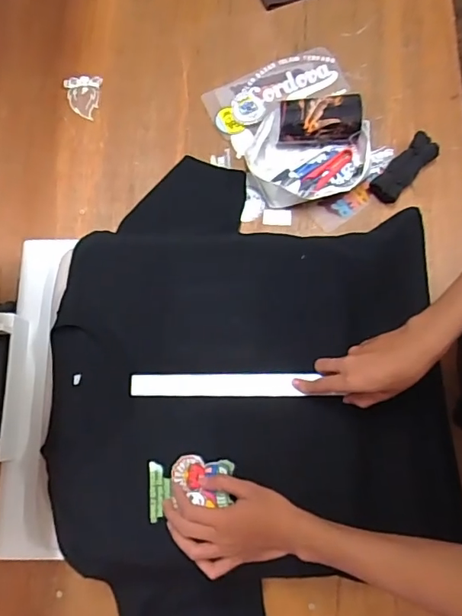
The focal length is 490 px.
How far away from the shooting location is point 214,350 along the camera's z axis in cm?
63.6

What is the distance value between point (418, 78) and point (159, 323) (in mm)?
638

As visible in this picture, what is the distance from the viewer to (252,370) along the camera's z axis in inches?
24.72

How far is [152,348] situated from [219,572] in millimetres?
274

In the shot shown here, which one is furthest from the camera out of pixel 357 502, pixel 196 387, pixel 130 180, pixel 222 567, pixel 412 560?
pixel 130 180

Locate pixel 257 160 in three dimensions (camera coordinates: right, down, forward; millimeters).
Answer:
(42, -238, 795)

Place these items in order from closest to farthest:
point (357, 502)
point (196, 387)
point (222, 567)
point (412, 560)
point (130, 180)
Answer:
point (412, 560), point (222, 567), point (196, 387), point (357, 502), point (130, 180)

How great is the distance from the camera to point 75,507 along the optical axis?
0.59 metres

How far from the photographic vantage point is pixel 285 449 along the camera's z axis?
761 mm

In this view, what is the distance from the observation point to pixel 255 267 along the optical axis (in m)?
0.66

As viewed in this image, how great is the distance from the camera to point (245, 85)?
0.86m

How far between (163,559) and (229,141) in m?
0.64

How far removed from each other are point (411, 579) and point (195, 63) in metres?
0.84

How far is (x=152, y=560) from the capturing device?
597mm

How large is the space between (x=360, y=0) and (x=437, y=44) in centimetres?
16.2

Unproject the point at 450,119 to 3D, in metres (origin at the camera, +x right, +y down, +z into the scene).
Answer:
(0.374, -0.322, 0.840)

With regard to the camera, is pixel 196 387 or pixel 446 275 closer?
pixel 196 387

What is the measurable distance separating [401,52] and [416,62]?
0.109 ft

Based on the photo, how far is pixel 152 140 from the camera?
33.05 inches

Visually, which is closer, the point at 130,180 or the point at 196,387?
the point at 196,387

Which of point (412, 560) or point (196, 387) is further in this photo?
point (196, 387)

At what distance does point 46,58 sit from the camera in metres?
0.86

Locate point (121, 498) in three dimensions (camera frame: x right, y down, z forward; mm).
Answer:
(-135, 235, 609)
